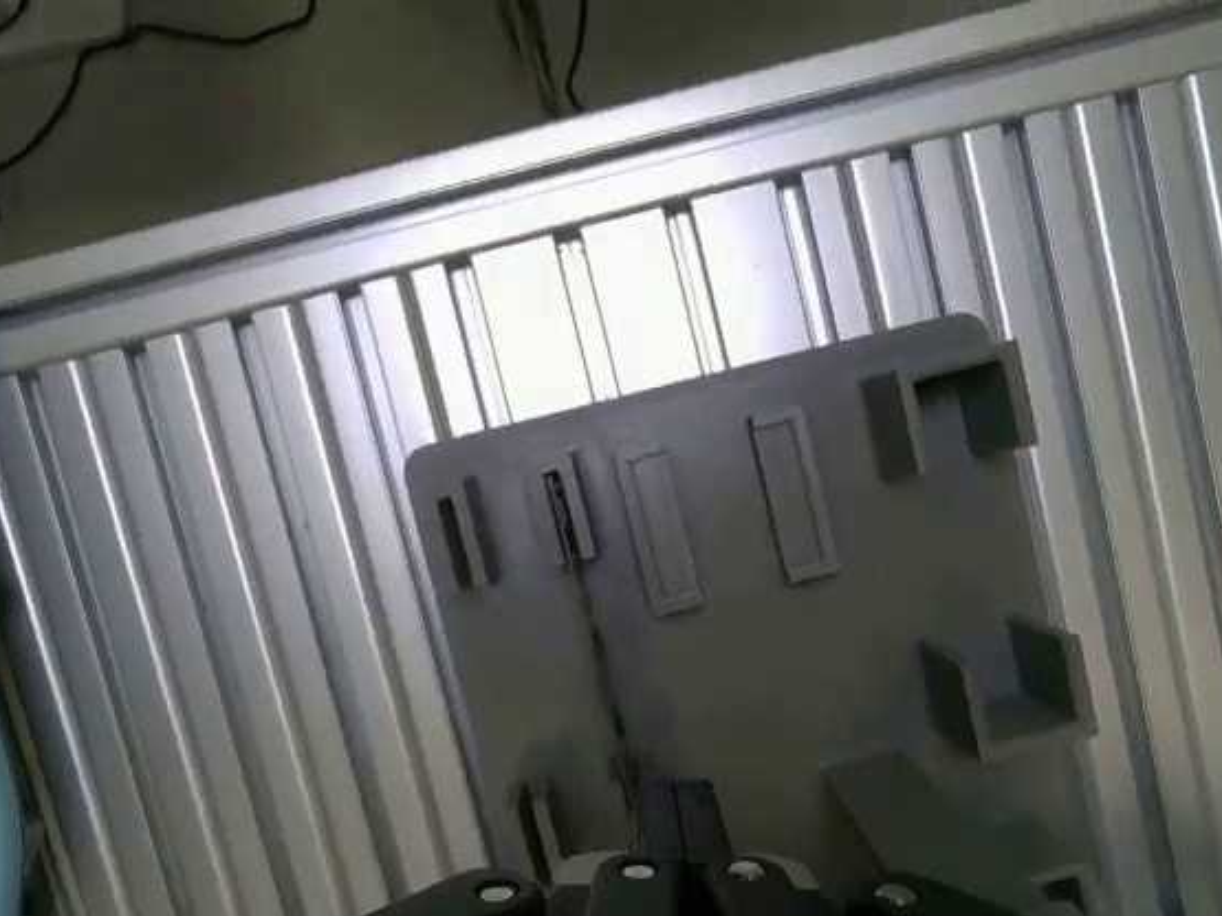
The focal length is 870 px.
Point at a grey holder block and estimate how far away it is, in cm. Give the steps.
Position in the image: (1031, 714)
Edge pixels: (930, 708), (1084, 670)
Span in pixels = sqrt((1084 - 930)**2 + (708 - 670)**2) = 159 px
Physical span ~ 5.1 cm
Distance = focal length * physical span / span in pixels = 870 * 5.1 / 159 = 27.9 cm
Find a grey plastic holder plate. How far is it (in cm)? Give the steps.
Position in the image: (806, 540)
Edge pixels: (460, 700), (1038, 581)
Span in pixels = sqrt((1038 - 460)**2 + (700 - 581)**2) = 590 px
Physical span ~ 20.8 cm
Distance = focal length * physical span / span in pixels = 870 * 20.8 / 590 = 30.7 cm
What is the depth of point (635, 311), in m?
0.305
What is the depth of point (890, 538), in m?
0.301
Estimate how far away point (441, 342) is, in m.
0.307
